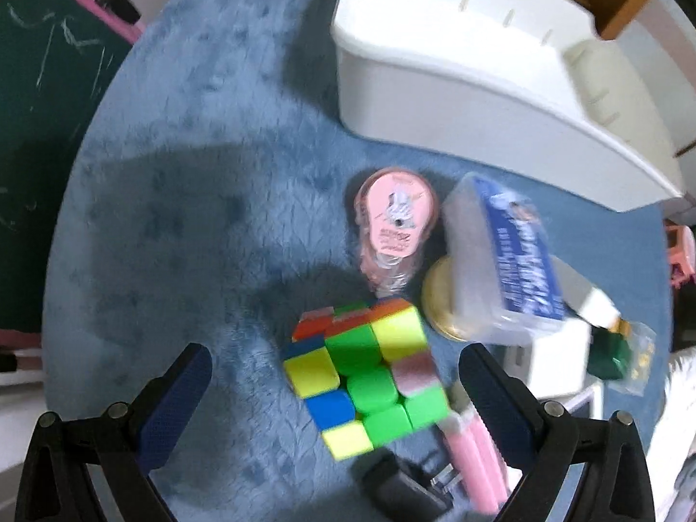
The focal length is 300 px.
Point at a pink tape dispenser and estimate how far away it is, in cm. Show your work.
Pixel: (397, 205)
Edges: (393, 168), (404, 287)
Apparent size = √((404 - 393)² + (287 - 168)²) = 120 px
Actual size ≈ 6.6 cm
Distance from the camera = focal length × actual size / apparent size = 300 × 6.6 / 120 = 16.5 cm
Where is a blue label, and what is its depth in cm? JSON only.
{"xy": [523, 262], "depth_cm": 11.7}
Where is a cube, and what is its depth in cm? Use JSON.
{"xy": [349, 440], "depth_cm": 10.4}
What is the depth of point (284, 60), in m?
0.192
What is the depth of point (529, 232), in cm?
13.1
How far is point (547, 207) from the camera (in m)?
0.176
